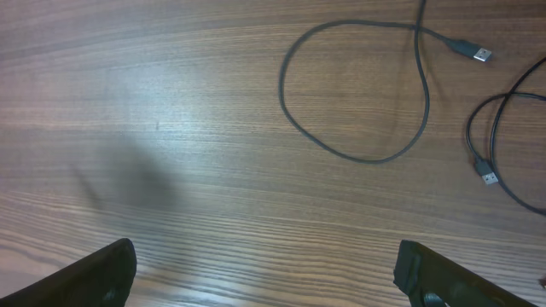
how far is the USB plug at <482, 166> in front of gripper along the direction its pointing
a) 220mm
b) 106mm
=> a)
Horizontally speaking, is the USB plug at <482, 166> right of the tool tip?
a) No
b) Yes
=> b)
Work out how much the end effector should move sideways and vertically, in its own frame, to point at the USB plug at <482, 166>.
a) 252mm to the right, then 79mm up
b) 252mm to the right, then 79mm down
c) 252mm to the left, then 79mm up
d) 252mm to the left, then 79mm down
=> b)
